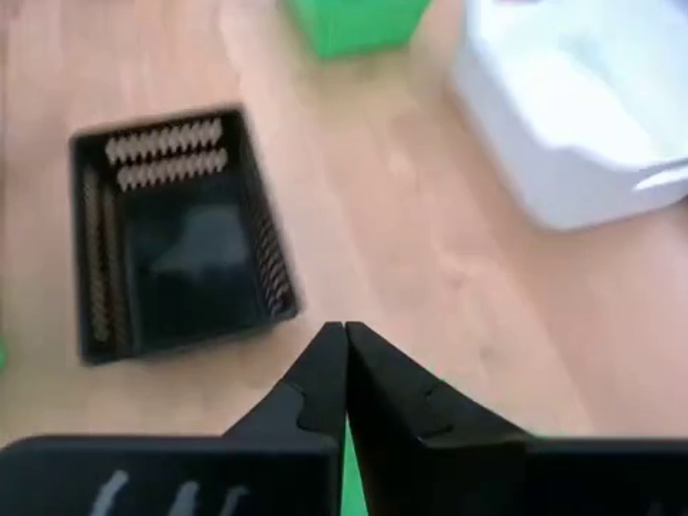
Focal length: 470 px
compared to the black basket located at (x=185, y=281), the white basket located at (x=605, y=86) is more to the right in this shot.
The answer for where the white basket located at (x=605, y=86) is vertically in the image relative to the black basket located at (x=185, y=281) is up.
